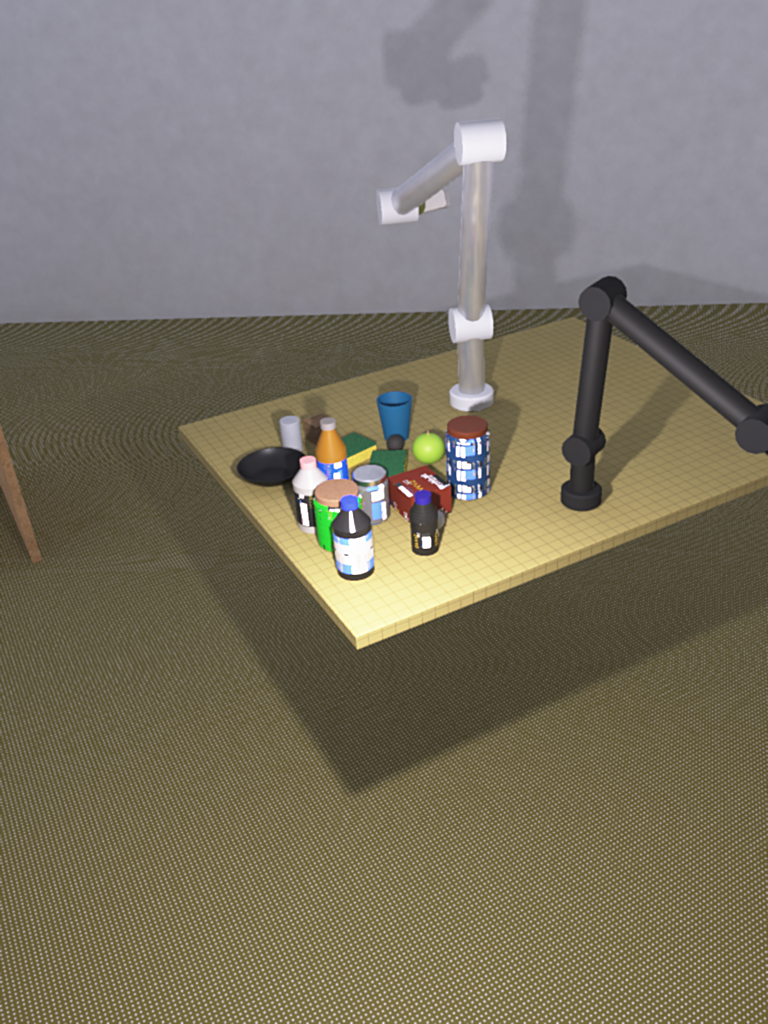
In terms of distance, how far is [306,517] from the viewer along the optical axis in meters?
1.828

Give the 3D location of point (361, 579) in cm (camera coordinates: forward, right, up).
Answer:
(170.5, -4.0, -12.0)

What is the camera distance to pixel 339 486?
5.782ft

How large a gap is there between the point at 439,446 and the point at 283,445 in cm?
35.5

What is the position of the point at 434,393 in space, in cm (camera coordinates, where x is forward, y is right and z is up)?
(234.7, 12.4, 29.0)

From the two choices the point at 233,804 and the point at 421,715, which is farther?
the point at 421,715

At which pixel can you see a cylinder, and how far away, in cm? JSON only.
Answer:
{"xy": [291, 432], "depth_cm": 209.4}

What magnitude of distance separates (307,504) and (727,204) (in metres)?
3.868

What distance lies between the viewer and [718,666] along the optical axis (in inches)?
107.09

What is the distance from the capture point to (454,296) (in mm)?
5211

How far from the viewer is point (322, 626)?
9.795 ft

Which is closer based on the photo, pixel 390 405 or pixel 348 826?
pixel 390 405

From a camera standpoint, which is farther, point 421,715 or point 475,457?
point 421,715

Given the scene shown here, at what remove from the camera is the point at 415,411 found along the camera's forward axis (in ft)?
7.444

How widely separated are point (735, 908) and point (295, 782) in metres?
1.071

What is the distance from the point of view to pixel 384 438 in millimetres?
2158

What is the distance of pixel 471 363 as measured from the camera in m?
2.203

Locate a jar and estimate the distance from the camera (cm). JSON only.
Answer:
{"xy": [468, 457], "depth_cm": 185.4}

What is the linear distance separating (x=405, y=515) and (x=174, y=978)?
43.24 inches
